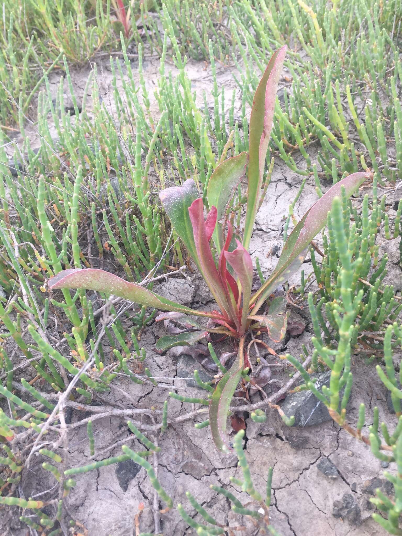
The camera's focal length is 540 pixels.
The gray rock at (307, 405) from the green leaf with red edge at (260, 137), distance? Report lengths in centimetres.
Approx. 14.3 cm
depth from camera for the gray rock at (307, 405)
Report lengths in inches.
Approx. 10.8 in
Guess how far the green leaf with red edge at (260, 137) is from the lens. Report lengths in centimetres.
Approx. 29.4 cm
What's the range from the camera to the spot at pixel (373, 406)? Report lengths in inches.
Approx. 11.0 in
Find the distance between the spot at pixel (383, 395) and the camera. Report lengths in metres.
Approx. 0.282 m
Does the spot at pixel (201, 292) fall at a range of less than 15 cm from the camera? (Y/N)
N
